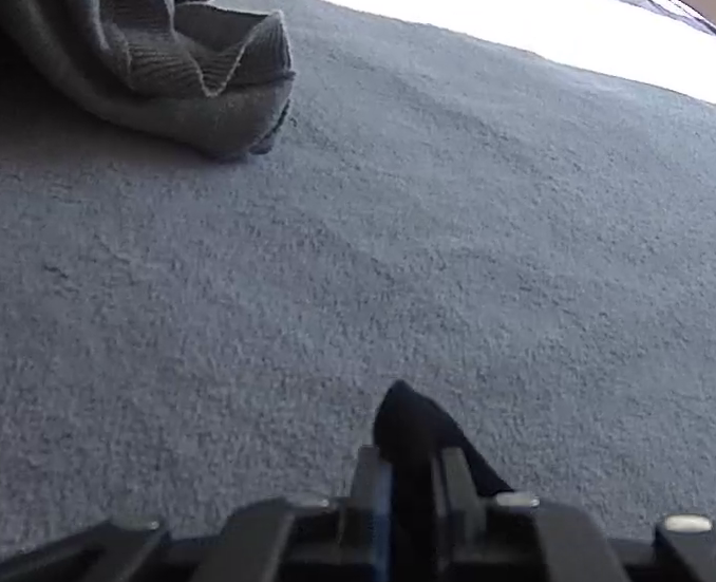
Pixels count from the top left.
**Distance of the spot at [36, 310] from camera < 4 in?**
No.

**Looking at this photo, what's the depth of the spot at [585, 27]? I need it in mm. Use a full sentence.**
The distance from the camera to the spot at [585, 27] is 744 mm.

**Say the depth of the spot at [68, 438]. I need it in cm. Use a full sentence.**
The camera is separated from the spot at [68, 438] by 17.5 cm.

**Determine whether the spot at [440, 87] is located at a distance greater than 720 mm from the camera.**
No.

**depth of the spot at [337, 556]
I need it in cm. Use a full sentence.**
The distance from the camera to the spot at [337, 556] is 9.5 cm.

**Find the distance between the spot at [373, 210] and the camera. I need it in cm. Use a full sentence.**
The spot at [373, 210] is at a depth of 30.5 cm.

